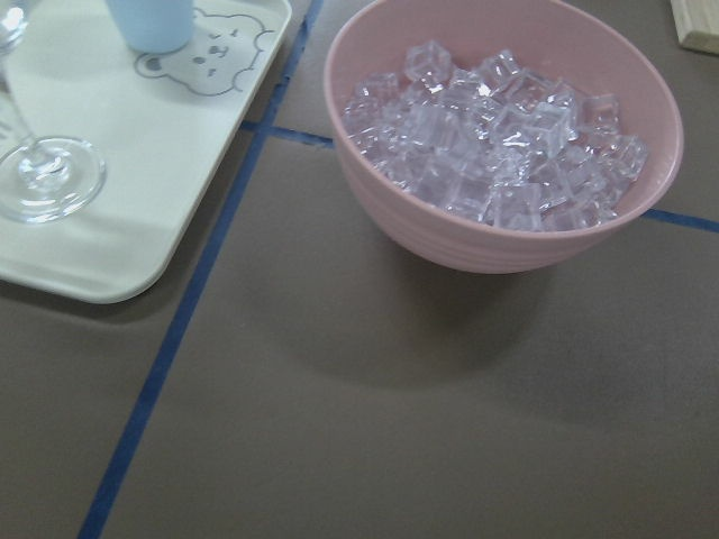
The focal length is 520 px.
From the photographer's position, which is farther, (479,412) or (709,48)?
(709,48)

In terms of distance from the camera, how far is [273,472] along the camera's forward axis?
0.870ft

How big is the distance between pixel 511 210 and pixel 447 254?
0.142 feet

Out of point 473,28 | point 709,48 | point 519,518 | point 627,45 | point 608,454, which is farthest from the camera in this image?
point 709,48

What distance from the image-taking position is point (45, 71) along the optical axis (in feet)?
1.295

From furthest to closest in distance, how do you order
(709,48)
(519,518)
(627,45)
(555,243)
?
1. (709,48)
2. (627,45)
3. (519,518)
4. (555,243)

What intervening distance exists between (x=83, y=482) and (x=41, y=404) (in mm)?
49

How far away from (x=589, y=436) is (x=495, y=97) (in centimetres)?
21.6

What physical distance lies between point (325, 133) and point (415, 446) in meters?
0.234

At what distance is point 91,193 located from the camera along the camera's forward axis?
13.40 inches

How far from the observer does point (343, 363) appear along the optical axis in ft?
0.980

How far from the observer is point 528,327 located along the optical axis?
1.057ft

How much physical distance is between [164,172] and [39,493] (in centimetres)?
20.5

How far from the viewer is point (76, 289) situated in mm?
303

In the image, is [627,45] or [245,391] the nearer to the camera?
[245,391]

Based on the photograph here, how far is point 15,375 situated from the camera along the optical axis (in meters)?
0.277

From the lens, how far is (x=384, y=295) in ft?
1.063

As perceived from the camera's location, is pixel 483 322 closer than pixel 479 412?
No

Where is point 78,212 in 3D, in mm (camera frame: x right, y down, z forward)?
(-180, -38, 333)

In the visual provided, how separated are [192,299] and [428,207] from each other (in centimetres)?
15.6

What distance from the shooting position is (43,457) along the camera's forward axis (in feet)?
0.847

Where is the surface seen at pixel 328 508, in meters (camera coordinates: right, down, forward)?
(-0.016, 0.117, 0.259)

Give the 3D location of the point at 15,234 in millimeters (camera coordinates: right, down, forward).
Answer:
(-212, -24, 321)
